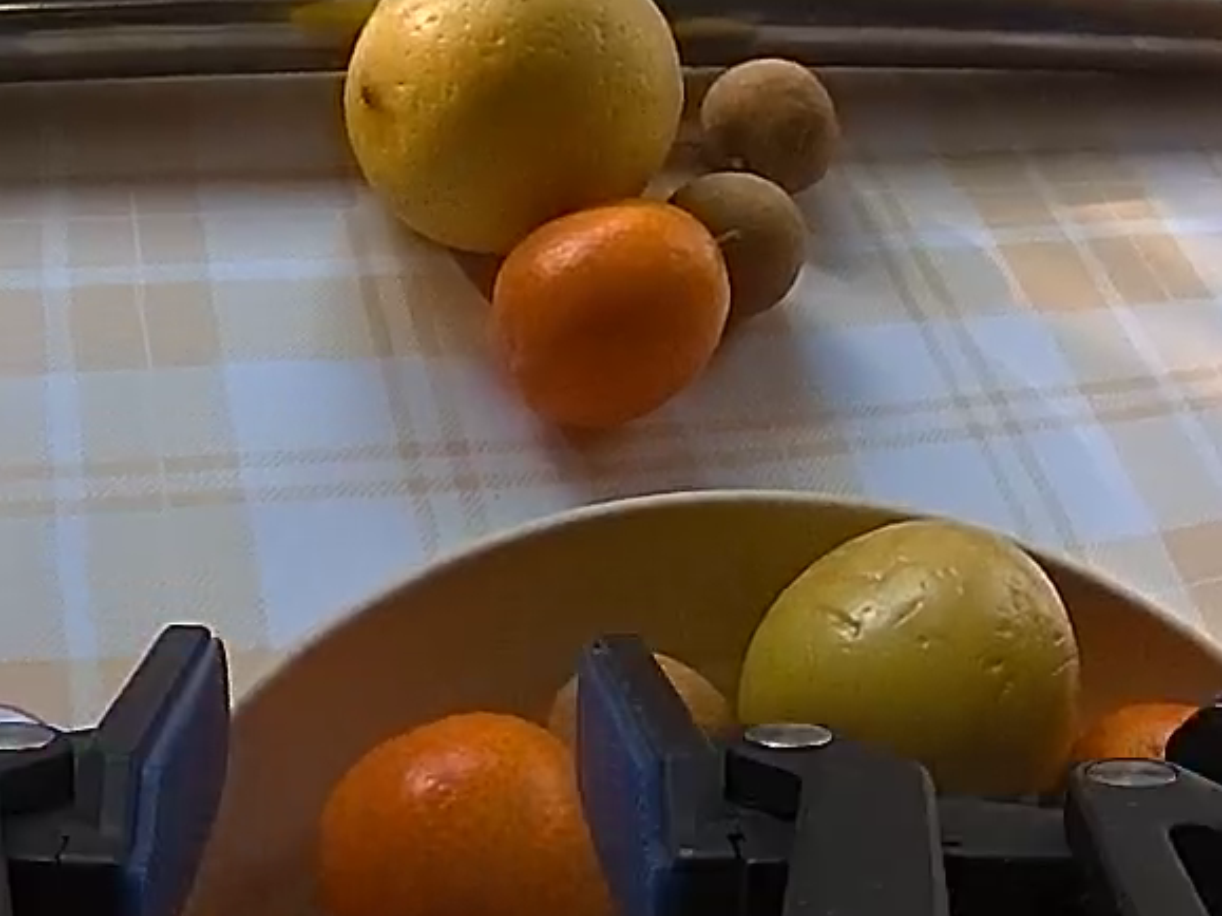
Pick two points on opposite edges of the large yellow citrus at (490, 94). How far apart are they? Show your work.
True span ≈ 5.9 cm
Edges: (353, 153), (665, 19)
Apparent span = √((665 − 353)² + (153 − 19)²) = 340 px
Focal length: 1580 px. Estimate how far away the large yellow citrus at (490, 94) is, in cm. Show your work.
Depth = focal length × true span ÷ apparent span = 1580 × 5.9 ÷ 340 = 27.4 cm
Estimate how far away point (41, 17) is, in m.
0.29
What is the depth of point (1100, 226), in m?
0.32
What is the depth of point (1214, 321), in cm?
30.8
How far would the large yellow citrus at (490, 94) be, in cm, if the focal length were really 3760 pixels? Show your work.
Depth = focal length × true span ÷ apparent span = 3760 × 5.9 ÷ 340 = 65.2 cm
